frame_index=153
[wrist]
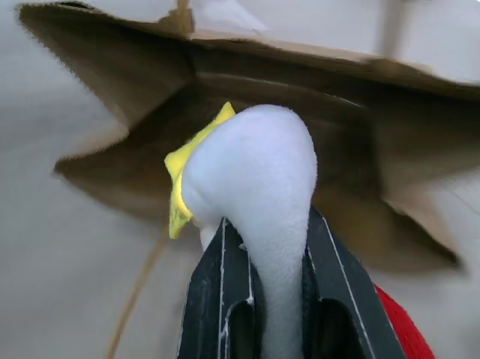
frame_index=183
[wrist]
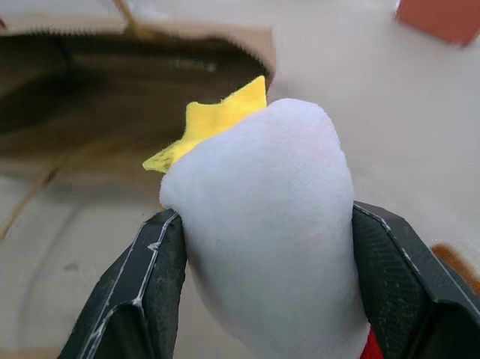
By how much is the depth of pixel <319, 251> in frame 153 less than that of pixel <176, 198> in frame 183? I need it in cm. 2.7 cm
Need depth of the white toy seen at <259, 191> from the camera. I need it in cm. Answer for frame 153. 6.6 cm
